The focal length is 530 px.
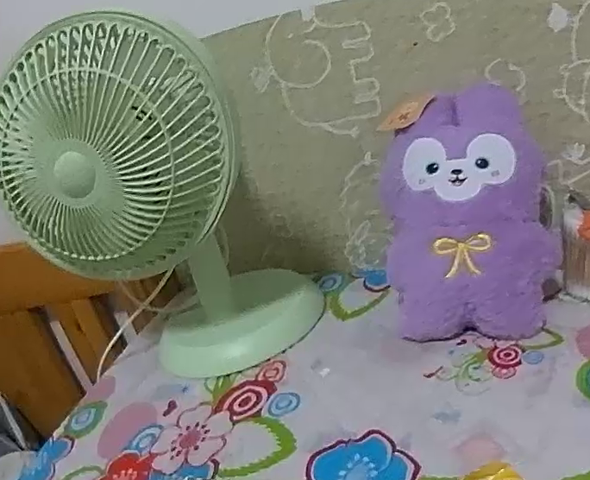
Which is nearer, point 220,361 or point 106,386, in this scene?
point 220,361

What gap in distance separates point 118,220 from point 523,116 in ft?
1.15

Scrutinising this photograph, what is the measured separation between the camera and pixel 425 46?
0.46m

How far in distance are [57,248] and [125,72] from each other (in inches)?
5.98

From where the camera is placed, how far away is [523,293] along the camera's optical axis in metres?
0.37

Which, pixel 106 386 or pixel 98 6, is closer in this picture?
pixel 106 386

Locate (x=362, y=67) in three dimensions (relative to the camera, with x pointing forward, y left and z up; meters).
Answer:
(0.494, -0.055, 0.168)

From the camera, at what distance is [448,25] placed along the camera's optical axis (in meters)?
0.45

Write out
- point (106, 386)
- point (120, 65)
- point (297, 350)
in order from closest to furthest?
point (120, 65) < point (297, 350) < point (106, 386)

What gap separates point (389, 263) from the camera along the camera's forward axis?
0.43m

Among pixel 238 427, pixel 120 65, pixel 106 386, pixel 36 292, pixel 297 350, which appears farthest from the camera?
pixel 36 292

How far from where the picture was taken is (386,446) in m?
0.32

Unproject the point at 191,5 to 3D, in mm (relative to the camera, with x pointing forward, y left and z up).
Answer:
(529, 122, 255)

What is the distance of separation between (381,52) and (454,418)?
339 millimetres

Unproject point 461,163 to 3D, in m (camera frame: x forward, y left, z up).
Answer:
(0.404, -0.126, 0.064)

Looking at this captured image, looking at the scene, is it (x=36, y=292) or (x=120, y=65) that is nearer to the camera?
(x=120, y=65)

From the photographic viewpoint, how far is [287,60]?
1.702ft

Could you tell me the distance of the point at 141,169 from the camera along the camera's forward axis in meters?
0.36

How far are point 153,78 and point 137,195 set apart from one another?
0.264ft

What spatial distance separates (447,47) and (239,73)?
0.686 ft

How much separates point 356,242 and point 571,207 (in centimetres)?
22.8

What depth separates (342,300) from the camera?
20.48 inches

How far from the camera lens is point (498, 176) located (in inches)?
15.39
